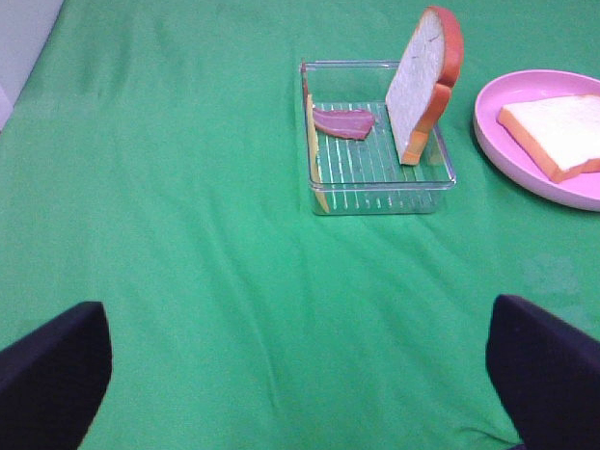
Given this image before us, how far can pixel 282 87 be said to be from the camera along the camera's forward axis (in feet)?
1.904

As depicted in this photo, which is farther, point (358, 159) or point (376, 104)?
point (376, 104)

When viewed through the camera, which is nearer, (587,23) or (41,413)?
(41,413)

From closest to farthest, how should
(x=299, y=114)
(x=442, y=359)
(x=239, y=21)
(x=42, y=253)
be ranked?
(x=442, y=359)
(x=42, y=253)
(x=299, y=114)
(x=239, y=21)

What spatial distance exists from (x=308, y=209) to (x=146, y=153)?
185 millimetres

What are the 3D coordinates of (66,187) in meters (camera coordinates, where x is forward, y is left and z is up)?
(0.468, 0.229, 0.037)

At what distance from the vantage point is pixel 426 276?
420 millimetres

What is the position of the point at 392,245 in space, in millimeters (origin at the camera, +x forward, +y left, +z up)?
(439, -85, -19)

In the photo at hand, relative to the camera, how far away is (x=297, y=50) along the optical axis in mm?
630

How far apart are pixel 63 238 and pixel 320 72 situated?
32.1 centimetres

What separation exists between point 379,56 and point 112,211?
0.396 m

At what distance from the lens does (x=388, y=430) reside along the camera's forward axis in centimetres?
34.1

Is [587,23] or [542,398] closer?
[542,398]

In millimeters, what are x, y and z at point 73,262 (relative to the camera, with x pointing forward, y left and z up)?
(415, 195, -32)

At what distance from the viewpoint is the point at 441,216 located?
1.515 ft

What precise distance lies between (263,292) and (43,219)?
8.60 inches

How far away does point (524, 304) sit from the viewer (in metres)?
0.111

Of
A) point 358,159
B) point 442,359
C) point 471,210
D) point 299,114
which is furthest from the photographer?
point 299,114

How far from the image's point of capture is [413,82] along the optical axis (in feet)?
1.569

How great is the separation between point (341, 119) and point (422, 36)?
0.124m

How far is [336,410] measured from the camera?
34.8 centimetres

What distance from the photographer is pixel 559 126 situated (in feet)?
1.667

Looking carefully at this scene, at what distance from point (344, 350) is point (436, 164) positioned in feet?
0.683
